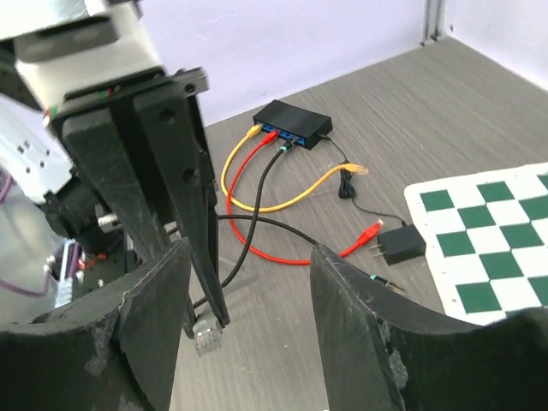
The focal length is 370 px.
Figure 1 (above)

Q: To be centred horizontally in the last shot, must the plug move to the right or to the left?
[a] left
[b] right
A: a
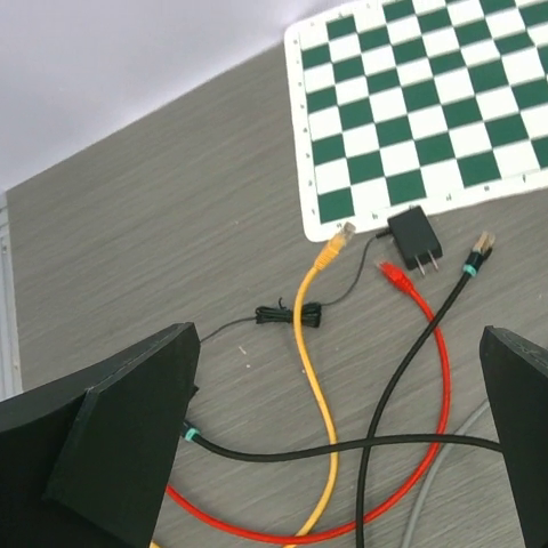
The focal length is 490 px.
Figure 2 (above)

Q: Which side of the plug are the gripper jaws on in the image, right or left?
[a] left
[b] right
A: a
